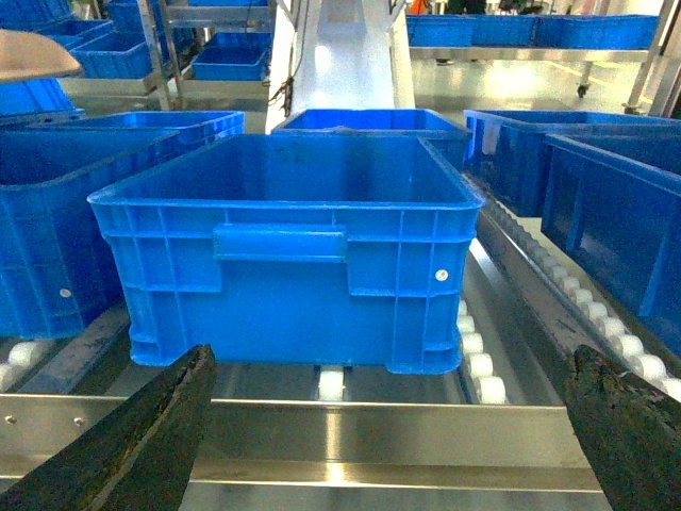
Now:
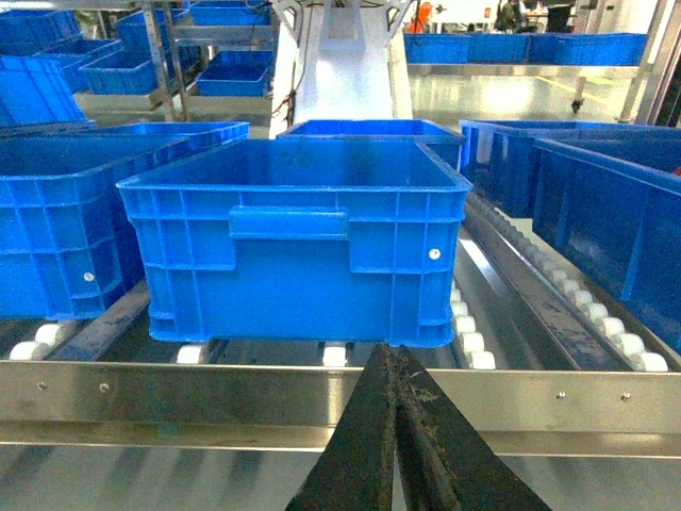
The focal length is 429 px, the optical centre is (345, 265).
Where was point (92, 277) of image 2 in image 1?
[68, 293]
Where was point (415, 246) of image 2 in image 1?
[420, 267]
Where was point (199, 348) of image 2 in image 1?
hidden
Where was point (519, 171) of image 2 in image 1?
[528, 168]
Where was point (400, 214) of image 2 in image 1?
[404, 233]
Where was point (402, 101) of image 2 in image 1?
[404, 89]
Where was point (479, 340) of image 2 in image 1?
[487, 362]
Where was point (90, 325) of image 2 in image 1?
[66, 347]
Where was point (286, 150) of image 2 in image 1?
[282, 146]
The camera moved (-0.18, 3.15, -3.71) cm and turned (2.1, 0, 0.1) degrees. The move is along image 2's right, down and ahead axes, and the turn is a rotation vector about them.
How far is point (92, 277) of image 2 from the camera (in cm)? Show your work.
Match in image 1: (68, 293)
Lens distortion: small
Without the rotation = (68, 293) rotated by (-2.1, 0, -0.1) degrees = (67, 309)
Parallax in y = 309 - 277 = 32 px
Pixels from centre = 309 - 265 = 44 px
Depth = (focal length * move down - pixels from centre * move ahead) / parallax = (429 * 3.15 - 44 * (-3.71)) / 32 = (1351.35 - (-163.24)) / 32 = 1514.59 / 32 = 47.3 cm
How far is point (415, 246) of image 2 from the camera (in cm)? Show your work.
Match in image 1: (420, 267)
Lens distortion: small
Without the rotation = (420, 267) rotated by (-2.1, 0, -0.1) degrees = (420, 283)
Parallax in y = 283 - 246 = 37 px
Pixels from centre = 283 - 265 = 18 px
Depth = (focal length * move down - pixels from centre * move ahead) / parallax = (429 * 3.15 - 18 * (-3.71)) / 37 = (1351.35 - (-66.78)) / 37 = 1418.13 / 37 = 38.3 cm
